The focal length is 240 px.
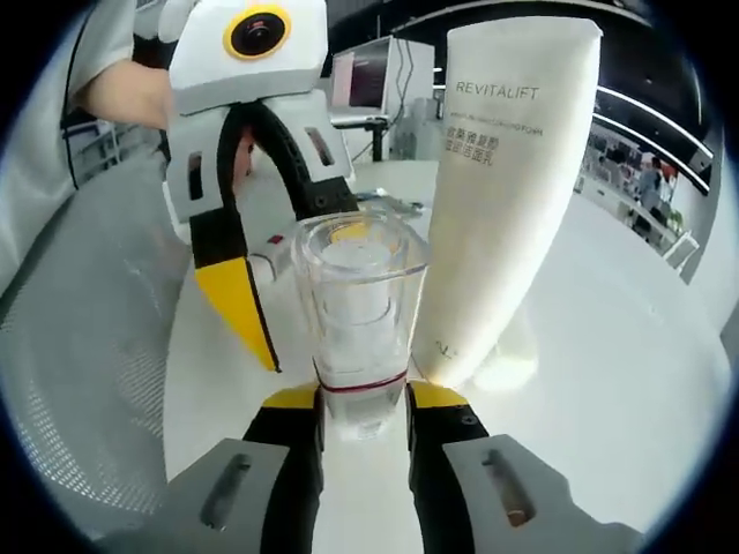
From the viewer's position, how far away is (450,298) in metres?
0.085

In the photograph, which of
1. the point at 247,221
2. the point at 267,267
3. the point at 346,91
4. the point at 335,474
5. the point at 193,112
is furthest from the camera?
the point at 346,91

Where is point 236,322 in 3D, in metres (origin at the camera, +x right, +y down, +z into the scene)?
(-0.049, 0.017, 0.082)

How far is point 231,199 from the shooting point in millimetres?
85

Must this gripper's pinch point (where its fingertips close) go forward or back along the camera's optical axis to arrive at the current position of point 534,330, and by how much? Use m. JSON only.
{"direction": "forward", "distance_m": 0.051}

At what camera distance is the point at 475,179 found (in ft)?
0.204

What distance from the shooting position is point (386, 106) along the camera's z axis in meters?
0.520

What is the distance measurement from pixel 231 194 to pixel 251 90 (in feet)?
0.186

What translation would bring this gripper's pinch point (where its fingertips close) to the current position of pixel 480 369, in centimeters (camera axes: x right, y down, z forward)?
(7.2, 1.1, 2.6)

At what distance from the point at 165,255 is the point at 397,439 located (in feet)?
1.145

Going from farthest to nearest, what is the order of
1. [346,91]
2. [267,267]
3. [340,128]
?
[346,91] > [340,128] > [267,267]

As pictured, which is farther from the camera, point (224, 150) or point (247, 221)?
point (247, 221)

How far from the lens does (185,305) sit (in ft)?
0.650

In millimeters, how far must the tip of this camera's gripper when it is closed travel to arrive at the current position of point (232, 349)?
121

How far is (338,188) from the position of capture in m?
0.105

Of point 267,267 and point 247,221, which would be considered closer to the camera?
point 267,267

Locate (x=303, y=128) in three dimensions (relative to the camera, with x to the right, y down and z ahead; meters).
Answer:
(-0.031, -0.075, 0.104)

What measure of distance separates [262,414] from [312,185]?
96mm

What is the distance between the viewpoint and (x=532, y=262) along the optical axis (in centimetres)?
6.0

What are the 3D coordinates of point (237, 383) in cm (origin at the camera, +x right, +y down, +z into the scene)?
(-8.9, 7.4, 14.3)

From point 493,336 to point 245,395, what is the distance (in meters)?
0.151

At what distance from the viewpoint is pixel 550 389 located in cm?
13.2

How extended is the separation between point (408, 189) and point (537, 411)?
1.349 feet

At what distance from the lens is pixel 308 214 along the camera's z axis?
0.100 m

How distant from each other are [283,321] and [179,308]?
0.121 meters

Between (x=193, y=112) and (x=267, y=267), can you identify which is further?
(x=267, y=267)

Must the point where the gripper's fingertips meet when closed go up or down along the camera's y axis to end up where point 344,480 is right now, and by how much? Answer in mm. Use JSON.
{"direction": "down", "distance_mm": 55}
